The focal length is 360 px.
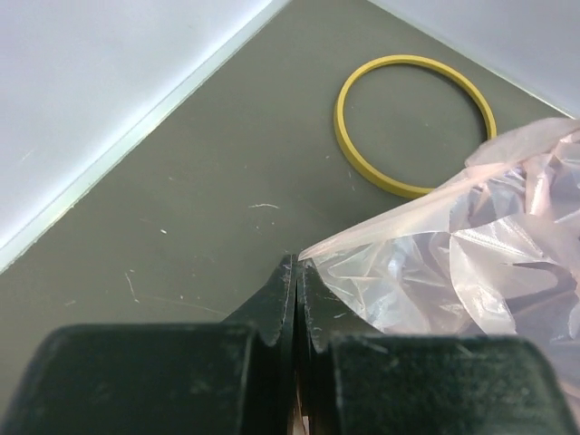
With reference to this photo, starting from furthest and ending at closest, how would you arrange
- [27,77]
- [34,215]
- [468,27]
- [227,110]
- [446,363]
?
[468,27]
[227,110]
[34,215]
[27,77]
[446,363]

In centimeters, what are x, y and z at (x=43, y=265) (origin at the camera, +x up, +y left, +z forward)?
(-5.8, 31.2, 43.6)

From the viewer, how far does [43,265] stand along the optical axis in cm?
43.6

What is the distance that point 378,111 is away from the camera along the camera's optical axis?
55.6cm

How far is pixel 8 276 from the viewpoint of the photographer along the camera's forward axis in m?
0.43

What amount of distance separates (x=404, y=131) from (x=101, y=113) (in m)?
0.43

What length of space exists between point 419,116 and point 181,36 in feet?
1.23

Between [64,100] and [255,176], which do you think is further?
[255,176]

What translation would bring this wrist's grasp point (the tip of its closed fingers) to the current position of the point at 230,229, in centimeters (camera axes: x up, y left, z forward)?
(0.4, 8.6, 32.2)

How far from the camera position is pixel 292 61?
576 millimetres

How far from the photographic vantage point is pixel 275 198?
491 mm

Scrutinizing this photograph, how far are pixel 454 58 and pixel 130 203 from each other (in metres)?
0.58

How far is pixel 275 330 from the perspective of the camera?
2.90 inches

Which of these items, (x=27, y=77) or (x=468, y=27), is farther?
(x=468, y=27)

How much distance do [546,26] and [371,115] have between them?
1.038ft

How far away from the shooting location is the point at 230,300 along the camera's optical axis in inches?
17.30

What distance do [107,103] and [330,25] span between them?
0.39 m

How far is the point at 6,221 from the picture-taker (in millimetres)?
433

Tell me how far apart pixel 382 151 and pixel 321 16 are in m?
0.28

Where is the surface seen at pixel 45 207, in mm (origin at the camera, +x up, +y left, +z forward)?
(15, 327, 461)

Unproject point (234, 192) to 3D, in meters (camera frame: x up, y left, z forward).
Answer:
(0.035, 0.083, 0.489)

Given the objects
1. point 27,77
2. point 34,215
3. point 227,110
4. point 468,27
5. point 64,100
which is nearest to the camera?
point 27,77

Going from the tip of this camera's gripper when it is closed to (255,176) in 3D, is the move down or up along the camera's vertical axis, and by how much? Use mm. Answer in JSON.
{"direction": "up", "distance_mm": 78}

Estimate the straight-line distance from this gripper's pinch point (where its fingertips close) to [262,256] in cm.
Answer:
31.7

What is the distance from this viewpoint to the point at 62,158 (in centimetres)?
44.6

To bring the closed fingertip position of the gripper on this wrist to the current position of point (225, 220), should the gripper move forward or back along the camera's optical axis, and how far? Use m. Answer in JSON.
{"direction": "forward", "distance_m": 0.325}

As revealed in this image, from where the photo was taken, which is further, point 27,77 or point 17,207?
point 17,207
